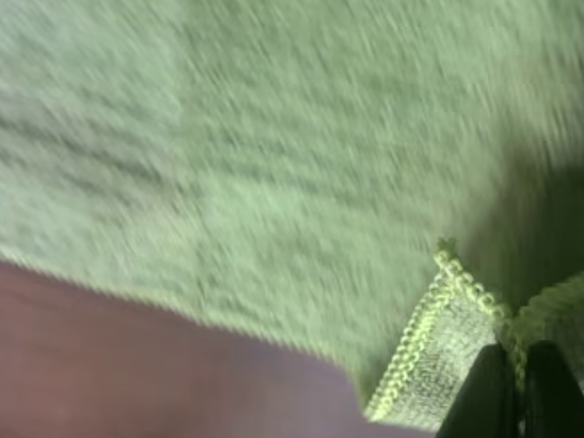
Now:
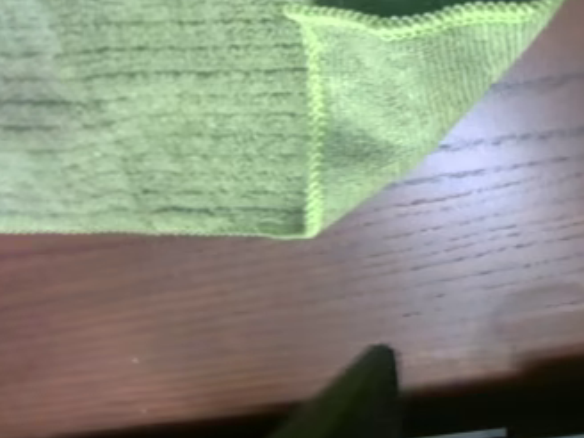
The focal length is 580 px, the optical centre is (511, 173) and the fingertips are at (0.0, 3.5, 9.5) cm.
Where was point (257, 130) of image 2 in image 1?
[378, 269]
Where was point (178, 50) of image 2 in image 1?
[324, 170]
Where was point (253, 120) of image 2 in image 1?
[379, 258]
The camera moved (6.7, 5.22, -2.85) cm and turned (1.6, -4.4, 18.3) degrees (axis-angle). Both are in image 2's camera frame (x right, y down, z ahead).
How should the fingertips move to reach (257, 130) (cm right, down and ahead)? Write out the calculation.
Same point in image 1: (378, 269)
Lens distortion: small
With the camera's turn undone = (378, 269) rotated by (-1.6, 4.4, -18.3) degrees = (462, 314)
Disparity in x = 462 - 257 = 205 px
Pixels from centre = 462 - 511 = -49 px
Depth = (focal length * move right - pixels from centre * move ahead) / disparity = (580 * 6.7 - (-49) * (-2.85)) / 205 = (3886 - 139.65) / 205 = 3746.35 / 205 = 18.3 cm
Right of the camera = (x - centre x) * depth / focal length = (257 - 511) * 18.3 / 580 = -8.0 cm
Down from the camera = (y - centre y) * depth / focal length = (130 - 173) * 18.3 / 580 = -1.4 cm
Offset = (right, down, depth) - fingertips = (-8.0, -1.4, 18.3) - (0.0, 3.5, 9.5) = (-8.0, -4.9, 8.8) cm
Would the fingertips close on that exact spot? no
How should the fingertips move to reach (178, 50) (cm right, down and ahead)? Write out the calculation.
Same point in image 1: (324, 170)
Lens distortion: small
With the camera's turn undone = (324, 170) rotated by (-1.6, 4.4, -18.3) degrees = (382, 237)
Disparity in x = 382 - 178 = 204 px
Pixels from centre = 382 - 511 = -129 px
Depth = (focal length * move right - pixels from centre * move ahead) / disparity = (580 * 6.7 - (-129) * (-2.85)) / 204 = (3886 - 367.65) / 204 = 3518.35 / 204 = 17.2 cm
Right of the camera = (x - centre x) * depth / focal length = (178 - 511) * 17.2 / 580 = -9.9 cm
Down from the camera = (y - centre y) * depth / focal length = (50 - 173) * 17.2 / 580 = -3.6 cm
Offset = (right, down, depth) - fingertips = (-9.9, -3.6, 17.2) - (0.0, 3.5, 9.5) = (-9.9, -7.1, 7.7) cm
Would the fingertips close on that exact spot? no
